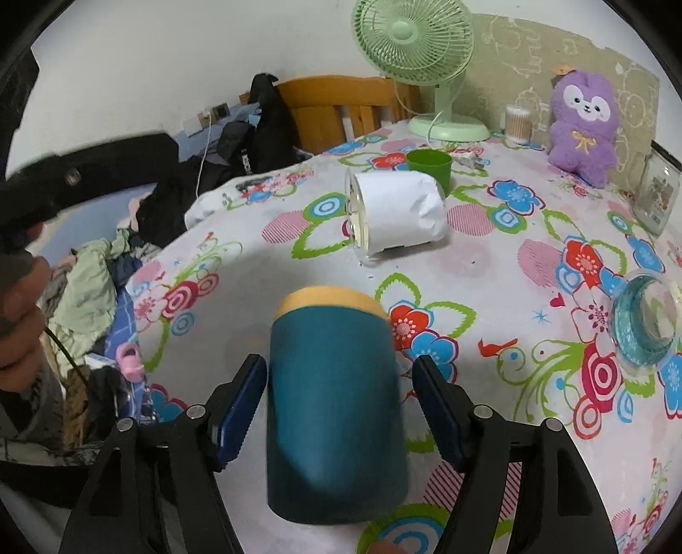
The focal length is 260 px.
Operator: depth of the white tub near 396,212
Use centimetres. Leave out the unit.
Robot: 18.1
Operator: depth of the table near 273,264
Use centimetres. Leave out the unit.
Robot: 24.7
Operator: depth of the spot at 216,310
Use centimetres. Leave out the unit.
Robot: 22.2
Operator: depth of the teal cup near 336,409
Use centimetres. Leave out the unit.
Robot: 8.9
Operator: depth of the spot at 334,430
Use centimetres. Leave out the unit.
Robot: 8.4
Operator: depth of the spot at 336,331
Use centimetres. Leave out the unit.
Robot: 10.8
